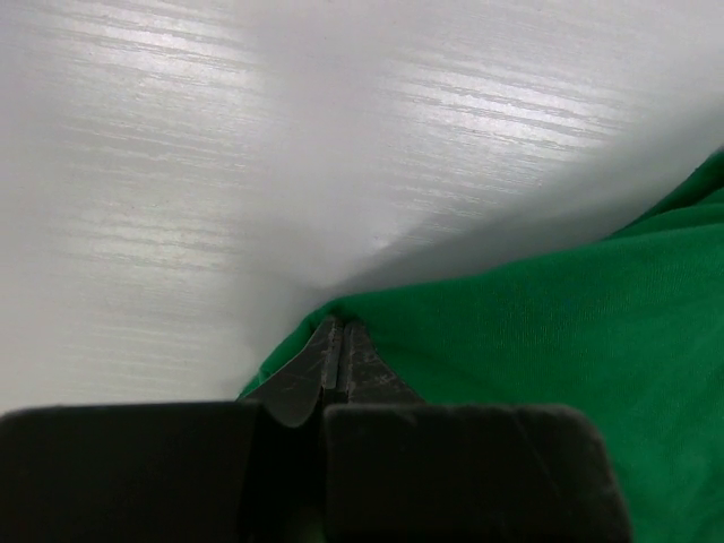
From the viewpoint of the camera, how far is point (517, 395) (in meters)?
0.15

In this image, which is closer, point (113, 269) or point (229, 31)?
point (229, 31)

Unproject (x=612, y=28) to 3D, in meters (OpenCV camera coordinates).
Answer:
(0.072, -0.073, 0.128)

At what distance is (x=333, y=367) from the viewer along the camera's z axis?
0.328ft

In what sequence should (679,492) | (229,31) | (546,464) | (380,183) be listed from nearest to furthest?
1. (546,464)
2. (229,31)
3. (380,183)
4. (679,492)

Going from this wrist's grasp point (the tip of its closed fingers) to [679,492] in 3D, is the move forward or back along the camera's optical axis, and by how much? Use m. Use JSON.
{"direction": "forward", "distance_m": 0.039}

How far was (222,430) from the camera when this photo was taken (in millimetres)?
33

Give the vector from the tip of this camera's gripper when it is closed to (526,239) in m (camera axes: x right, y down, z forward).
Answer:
(0.062, -0.030, 0.004)

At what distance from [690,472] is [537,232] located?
129 millimetres

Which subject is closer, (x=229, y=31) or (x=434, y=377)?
(x=229, y=31)

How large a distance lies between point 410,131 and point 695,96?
92 mm

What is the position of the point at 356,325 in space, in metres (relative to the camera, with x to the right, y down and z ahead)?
(-0.002, 0.014, 0.133)

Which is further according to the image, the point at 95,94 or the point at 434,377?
the point at 434,377

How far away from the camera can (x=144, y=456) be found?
1.25 inches

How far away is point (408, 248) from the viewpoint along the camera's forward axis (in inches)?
5.90

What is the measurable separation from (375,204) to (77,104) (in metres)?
0.09

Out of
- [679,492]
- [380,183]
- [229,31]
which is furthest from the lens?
[679,492]

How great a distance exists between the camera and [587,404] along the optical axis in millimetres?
159

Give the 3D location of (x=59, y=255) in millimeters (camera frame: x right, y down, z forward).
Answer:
(-96, -7, 137)

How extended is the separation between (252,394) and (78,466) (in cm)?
5.4

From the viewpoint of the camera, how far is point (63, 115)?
121 mm

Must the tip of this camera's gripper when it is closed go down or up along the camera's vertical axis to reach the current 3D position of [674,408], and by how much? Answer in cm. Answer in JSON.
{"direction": "down", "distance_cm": 3.4}

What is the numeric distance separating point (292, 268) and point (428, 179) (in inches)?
2.09

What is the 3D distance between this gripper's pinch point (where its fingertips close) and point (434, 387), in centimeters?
3.6

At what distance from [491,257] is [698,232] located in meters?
0.06

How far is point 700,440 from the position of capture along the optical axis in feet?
0.59

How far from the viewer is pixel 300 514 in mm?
62
